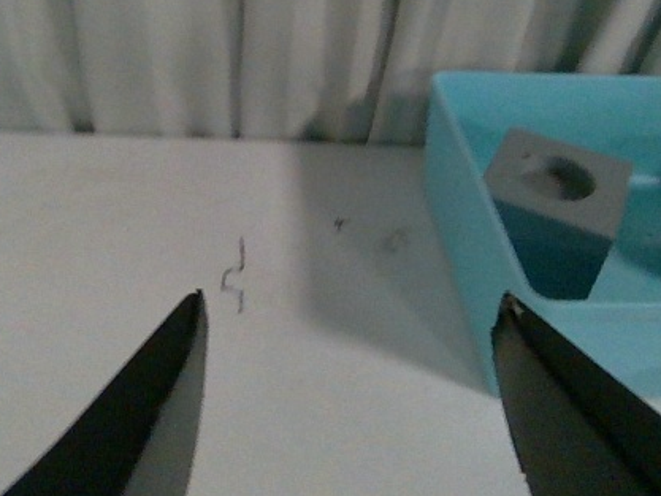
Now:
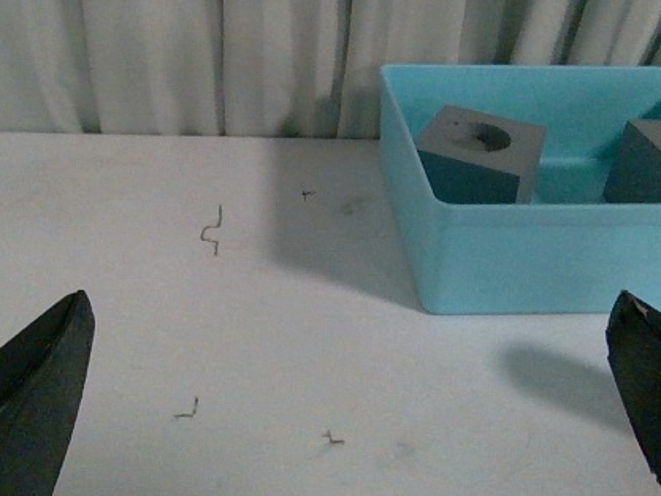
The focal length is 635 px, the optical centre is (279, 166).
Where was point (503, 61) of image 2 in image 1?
[568, 63]
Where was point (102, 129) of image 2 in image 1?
[95, 127]
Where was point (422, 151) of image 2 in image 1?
[496, 200]
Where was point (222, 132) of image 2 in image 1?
[237, 134]
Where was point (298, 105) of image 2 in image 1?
[327, 106]
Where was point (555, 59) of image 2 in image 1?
[629, 64]
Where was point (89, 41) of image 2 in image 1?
[80, 33]
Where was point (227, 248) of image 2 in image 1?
[253, 301]
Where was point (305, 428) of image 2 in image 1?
out of view
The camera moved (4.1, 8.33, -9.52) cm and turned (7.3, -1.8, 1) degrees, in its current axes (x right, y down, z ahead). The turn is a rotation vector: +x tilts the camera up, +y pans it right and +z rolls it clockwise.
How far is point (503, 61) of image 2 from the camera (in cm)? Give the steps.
Match in image 1: (568, 63)
Lens distortion: small
With the camera's turn undone = (568, 63) rotated by (-7.3, 1.8, -1) degrees = (587, 139)
Shift in x = 587 - 503 = 84 px
Pixels from centre = 587 - 279 = 308 px
Depth = (focal length · move right - pixels from centre · move ahead) / shift = (635 · 4.1 - 308 · (-9.52)) / 84 = (2603.5 - (-2932.16)) / 84 = 5535.66 / 84 = 65.9 cm
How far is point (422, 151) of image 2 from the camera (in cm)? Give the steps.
Match in image 1: (496, 200)
Lens distortion: small
With the camera's turn undone = (496, 200) rotated by (-7.3, 1.8, -1) degrees = (523, 279)
Shift in y = 279 - 151 = 128 px
Pixels from centre = 279 - 166 = 113 px
Depth = (focal length · move down - pixels from centre · move ahead) / shift = (635 · 8.33 - 113 · (-9.52)) / 128 = (5289.55 - (-1075.76)) / 128 = 6365.31 / 128 = 49.7 cm
